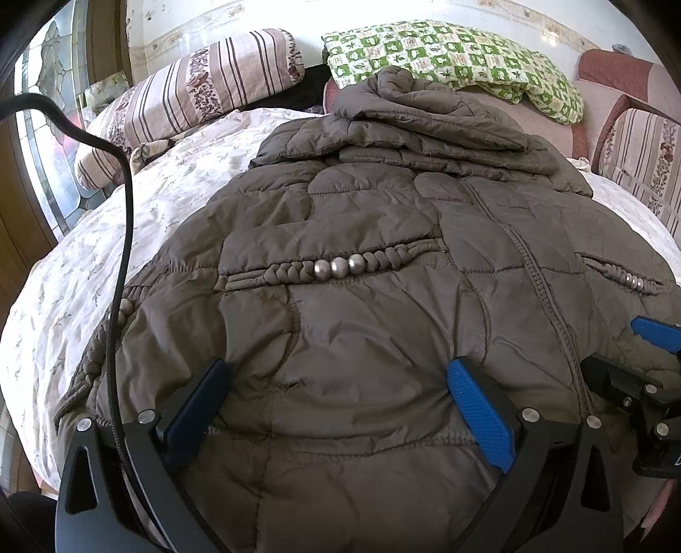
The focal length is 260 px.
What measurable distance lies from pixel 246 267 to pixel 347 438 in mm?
103

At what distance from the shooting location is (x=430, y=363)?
4.05 inches

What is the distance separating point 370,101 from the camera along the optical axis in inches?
9.60

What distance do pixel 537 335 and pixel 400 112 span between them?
0.24 metres

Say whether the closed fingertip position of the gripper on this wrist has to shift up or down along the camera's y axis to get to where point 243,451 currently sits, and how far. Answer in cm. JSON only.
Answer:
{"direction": "down", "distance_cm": 2.6}

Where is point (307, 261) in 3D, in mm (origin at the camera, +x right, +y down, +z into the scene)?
(-17, -12, 140)

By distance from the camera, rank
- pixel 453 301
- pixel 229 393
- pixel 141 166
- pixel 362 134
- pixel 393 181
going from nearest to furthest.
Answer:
pixel 229 393
pixel 453 301
pixel 393 181
pixel 362 134
pixel 141 166

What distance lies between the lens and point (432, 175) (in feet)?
0.79

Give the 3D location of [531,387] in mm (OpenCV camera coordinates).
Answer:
(77, 41, 78)

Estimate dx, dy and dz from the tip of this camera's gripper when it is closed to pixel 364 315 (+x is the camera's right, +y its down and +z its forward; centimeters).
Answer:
(1.2, -2.1, -1.2)

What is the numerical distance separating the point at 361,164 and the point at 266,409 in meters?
0.24

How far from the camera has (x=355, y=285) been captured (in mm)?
131

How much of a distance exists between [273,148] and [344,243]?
0.20 m

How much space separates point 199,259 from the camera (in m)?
0.15

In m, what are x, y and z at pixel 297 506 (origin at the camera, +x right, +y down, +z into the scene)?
(-0.013, 0.072, 0.061)

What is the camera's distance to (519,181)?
24.3cm

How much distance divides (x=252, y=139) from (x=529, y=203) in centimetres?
52.7

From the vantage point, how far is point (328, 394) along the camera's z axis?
0.310ft

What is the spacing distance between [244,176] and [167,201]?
157mm

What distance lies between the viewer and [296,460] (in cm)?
7.6

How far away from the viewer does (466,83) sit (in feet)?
1.35

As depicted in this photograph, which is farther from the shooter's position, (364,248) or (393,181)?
(393,181)

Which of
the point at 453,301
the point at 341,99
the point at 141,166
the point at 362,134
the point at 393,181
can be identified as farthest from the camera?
the point at 141,166

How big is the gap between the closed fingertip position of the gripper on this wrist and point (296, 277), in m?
0.04

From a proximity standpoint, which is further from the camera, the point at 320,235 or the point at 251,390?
the point at 320,235

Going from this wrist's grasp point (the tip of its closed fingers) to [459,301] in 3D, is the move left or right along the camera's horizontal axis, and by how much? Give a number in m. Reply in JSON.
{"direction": "right", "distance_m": 0.058}

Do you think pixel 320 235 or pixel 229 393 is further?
pixel 320 235
